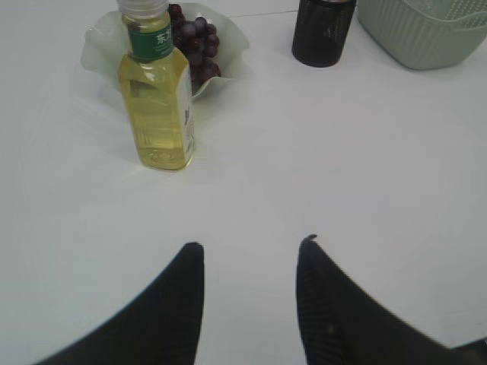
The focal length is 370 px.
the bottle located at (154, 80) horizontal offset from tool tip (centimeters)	8.6 to the left
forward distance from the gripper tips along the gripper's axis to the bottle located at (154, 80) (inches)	9.9
